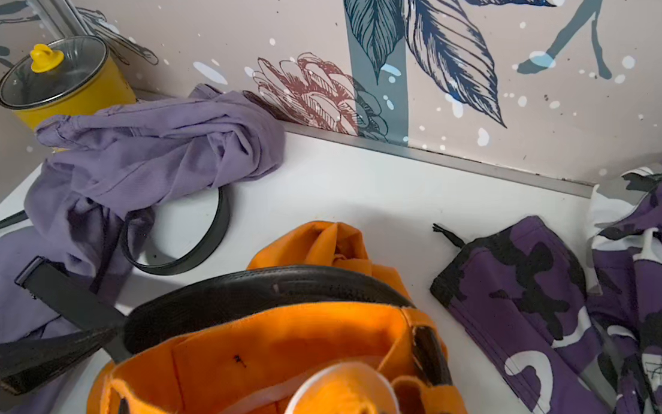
Query: Which is farther out, the surface at column 507, row 177 or the surface at column 527, row 338? Tell me briefly.
Result: The surface at column 507, row 177, by depth.
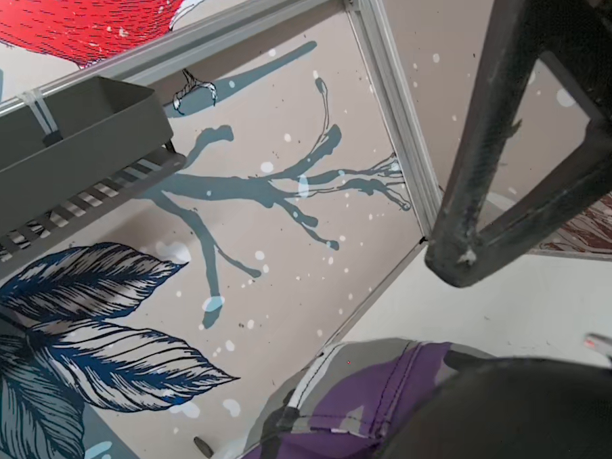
Query: Which is farther out, the surface at column 405, row 75 or the surface at column 97, row 300? Tell me briefly.
Result: The surface at column 405, row 75, by depth.
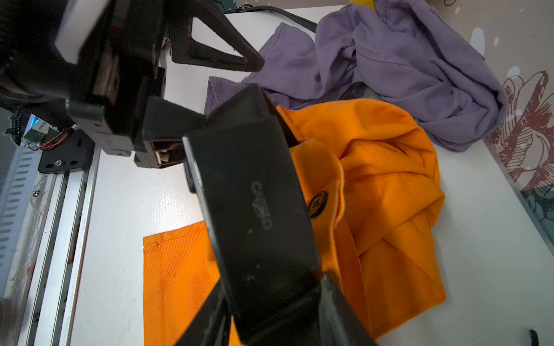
Query: Which is farther out, the surface at column 404, row 268 or the surface at column 262, row 180? Tell me briefly.
Result: The surface at column 404, row 268, by depth.
